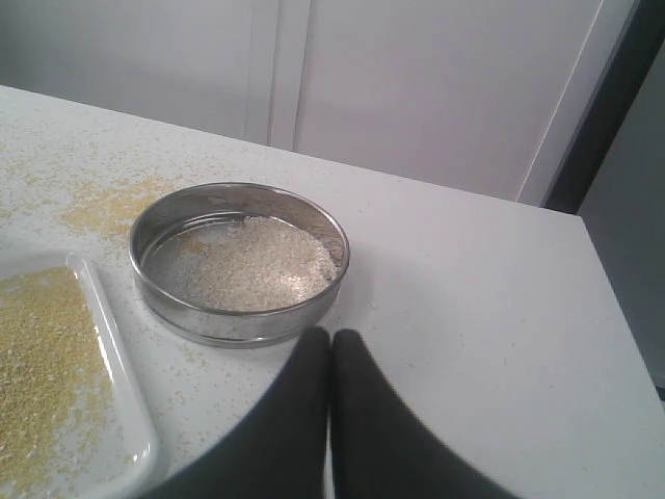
From where this photo was taken, how far away is the white tray near x=123, y=384?
A) 15.2 in
B) 8.5 in
=> A) 15.2 in
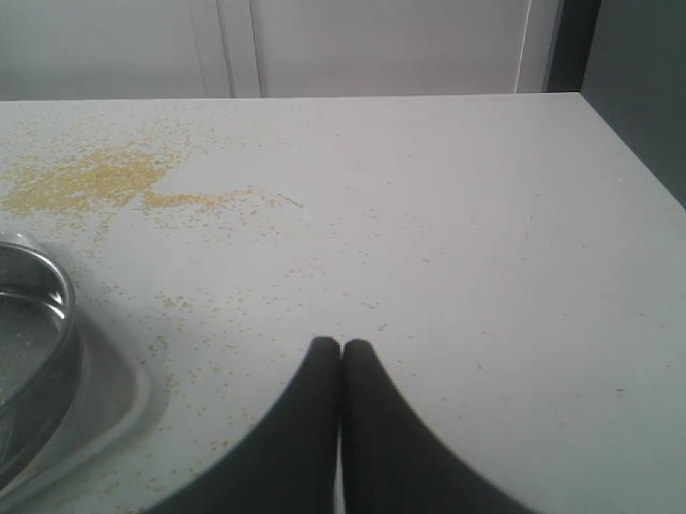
From where this photo was taken, how far away is the tray near x=107, y=396?
A) 12.4 in
B) 3.6 in
C) 23.2 in
D) 6.7 in
=> A) 12.4 in
